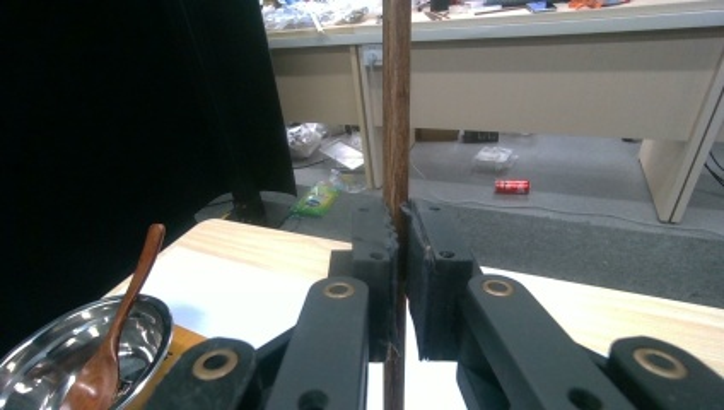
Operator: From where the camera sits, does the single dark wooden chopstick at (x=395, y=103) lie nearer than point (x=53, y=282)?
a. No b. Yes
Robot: b. Yes
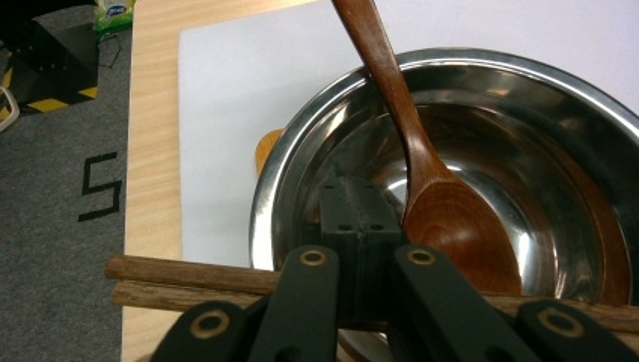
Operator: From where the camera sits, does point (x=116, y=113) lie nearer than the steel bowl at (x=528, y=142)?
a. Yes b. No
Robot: b. No
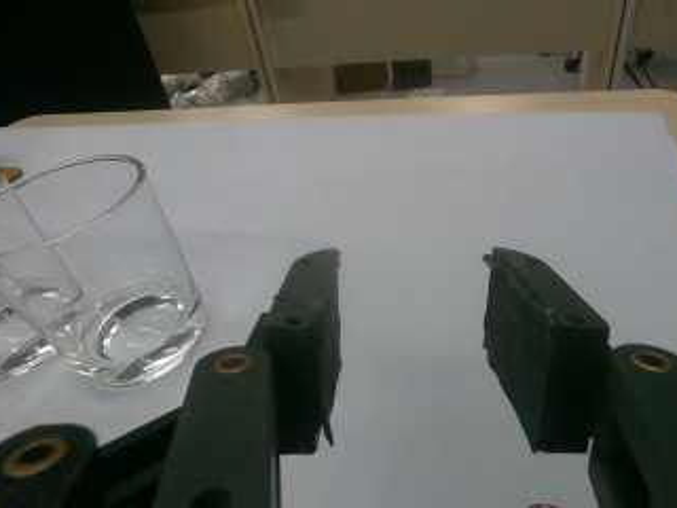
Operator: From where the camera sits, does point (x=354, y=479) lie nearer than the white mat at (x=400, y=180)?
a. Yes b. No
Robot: a. Yes
